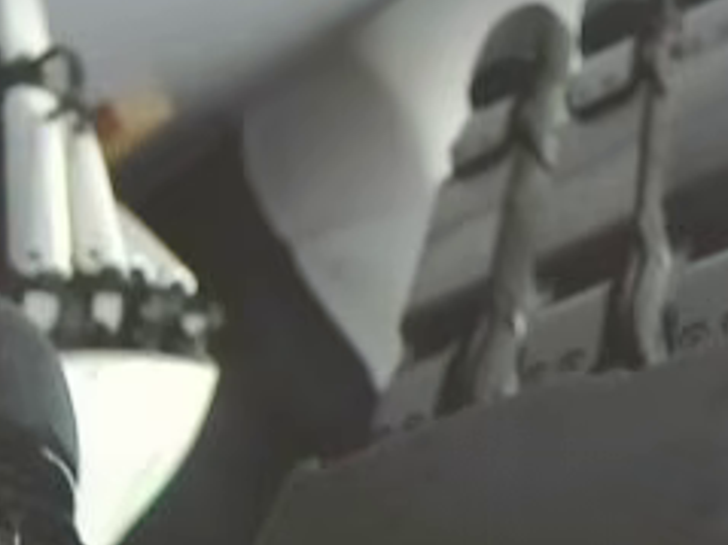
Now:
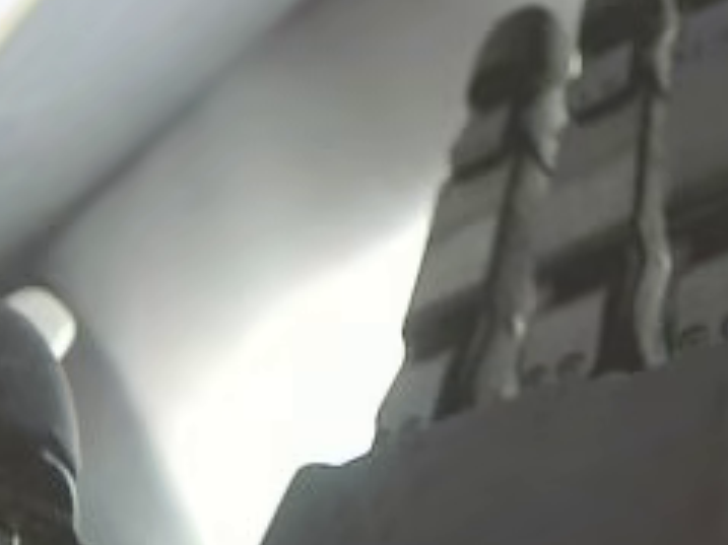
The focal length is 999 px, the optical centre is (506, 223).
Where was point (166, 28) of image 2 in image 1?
out of view
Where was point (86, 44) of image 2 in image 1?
out of view
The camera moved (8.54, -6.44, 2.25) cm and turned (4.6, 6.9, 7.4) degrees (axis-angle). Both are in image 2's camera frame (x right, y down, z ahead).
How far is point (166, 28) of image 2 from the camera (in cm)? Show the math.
Match in image 1: out of view, so can't triangulate
Depth ≈ 34.5 cm
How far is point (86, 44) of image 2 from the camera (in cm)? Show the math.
Match in image 1: out of view, so can't triangulate
Depth ≈ 31.4 cm
